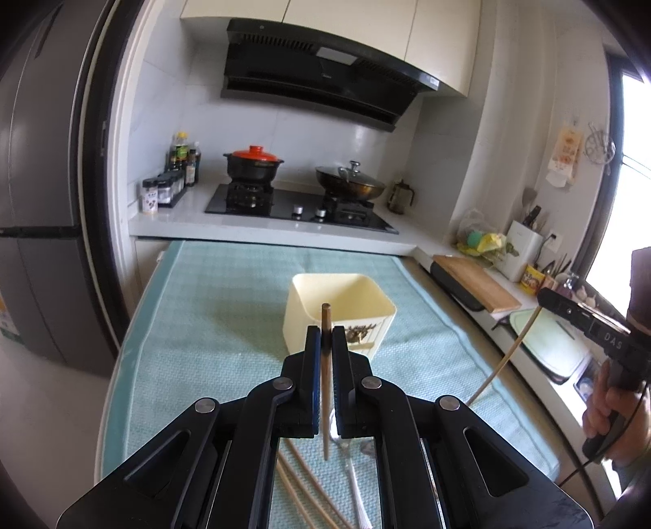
In this photo, does the point at 306,319 lie less than 0.5 metres from the point the shot was taken from? Answer: Yes
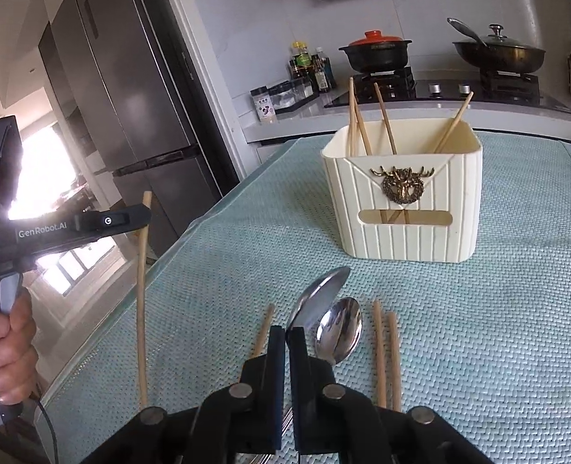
In this photo, does the point at 229,56 lie less than 0.5 metres from the point the shot was taken from? Answer: No
